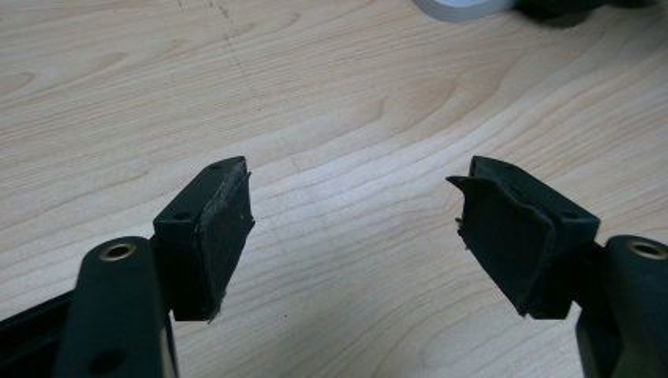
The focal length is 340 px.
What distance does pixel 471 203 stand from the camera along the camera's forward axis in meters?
0.101

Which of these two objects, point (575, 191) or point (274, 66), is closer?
point (575, 191)

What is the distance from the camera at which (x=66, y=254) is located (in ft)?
0.482

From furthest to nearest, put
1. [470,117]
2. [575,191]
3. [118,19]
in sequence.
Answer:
[118,19] > [470,117] > [575,191]

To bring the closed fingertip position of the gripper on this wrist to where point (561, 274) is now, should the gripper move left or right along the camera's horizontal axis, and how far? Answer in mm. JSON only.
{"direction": "right", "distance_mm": 45}

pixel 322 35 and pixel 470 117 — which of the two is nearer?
pixel 470 117

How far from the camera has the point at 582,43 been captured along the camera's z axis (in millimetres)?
245

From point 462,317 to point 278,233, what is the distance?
0.286 feet

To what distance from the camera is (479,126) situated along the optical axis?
0.197 meters

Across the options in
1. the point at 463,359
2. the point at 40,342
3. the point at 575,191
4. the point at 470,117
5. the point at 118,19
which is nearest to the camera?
the point at 40,342

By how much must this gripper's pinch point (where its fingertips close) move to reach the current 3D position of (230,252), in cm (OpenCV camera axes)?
(-3.2, 2.1, -1.7)

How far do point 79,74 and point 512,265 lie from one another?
0.243 meters

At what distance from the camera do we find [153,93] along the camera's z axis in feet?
0.644

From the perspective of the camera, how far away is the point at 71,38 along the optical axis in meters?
0.216

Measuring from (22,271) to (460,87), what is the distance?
0.794 ft

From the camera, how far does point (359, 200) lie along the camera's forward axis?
16.8cm

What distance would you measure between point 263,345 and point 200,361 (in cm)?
2.4

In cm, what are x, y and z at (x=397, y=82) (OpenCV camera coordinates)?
(3.9, -6.6, 21.2)

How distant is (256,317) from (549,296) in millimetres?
104

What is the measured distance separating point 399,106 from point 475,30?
100mm

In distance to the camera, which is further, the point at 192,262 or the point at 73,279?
the point at 73,279

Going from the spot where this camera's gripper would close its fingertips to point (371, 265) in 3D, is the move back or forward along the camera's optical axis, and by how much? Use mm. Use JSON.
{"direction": "forward", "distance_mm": 44}

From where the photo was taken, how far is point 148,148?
0.580ft

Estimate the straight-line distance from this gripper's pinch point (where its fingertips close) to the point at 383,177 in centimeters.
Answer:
7.1

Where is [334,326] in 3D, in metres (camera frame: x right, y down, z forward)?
(0.000, 0.056, 0.138)

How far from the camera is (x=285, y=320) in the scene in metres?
0.138

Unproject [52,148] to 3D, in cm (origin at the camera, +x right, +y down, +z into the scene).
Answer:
(-14.4, -2.1, 17.4)
